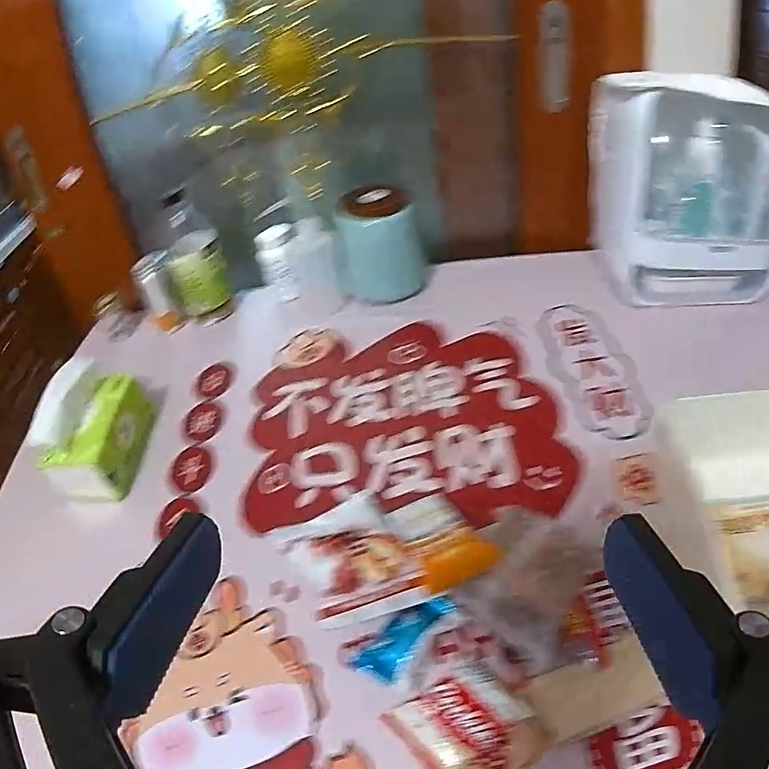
Estimate where the teal canister is relative to the camera in 3D, returning x, y, z in millimeters with axes x right, y up, z backward.
=> -36, 190, -572
